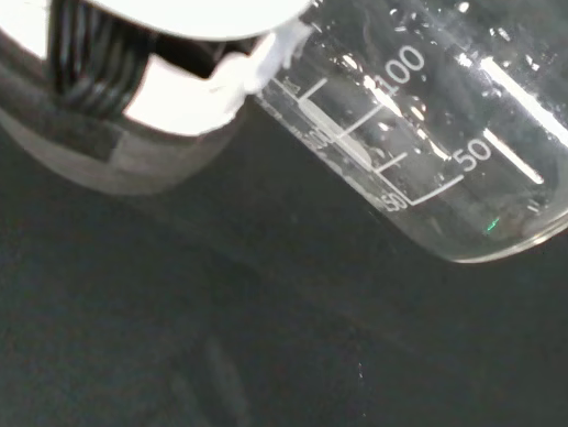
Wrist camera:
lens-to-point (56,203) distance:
10.5 in
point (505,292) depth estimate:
12.1 in
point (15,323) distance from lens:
10.3 in
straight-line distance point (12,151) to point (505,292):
8.6 in
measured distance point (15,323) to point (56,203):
1.9 in
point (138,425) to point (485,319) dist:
6.1 in
